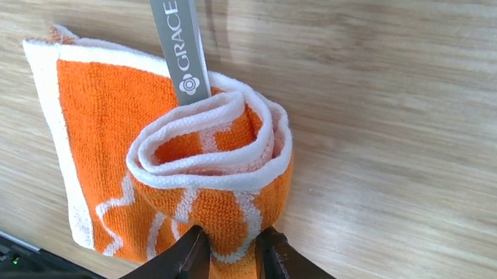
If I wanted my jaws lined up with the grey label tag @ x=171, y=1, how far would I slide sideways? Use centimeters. Left 1.8 cm
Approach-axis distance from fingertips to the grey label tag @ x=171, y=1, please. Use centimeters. 2.8 cm
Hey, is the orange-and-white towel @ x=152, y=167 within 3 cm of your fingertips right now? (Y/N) N
